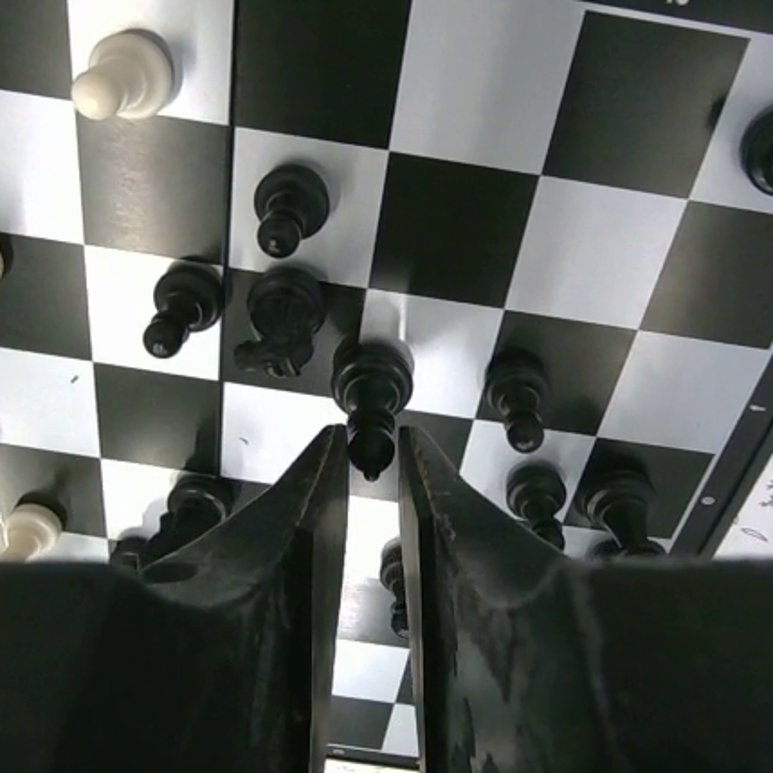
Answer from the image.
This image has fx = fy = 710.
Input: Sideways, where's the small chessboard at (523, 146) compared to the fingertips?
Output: 3.2 centimeters to the right.
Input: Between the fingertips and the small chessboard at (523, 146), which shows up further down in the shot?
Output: The fingertips.
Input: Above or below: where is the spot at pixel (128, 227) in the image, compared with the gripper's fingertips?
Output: Above.
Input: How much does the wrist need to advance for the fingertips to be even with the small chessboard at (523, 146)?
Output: 4.2 centimeters.
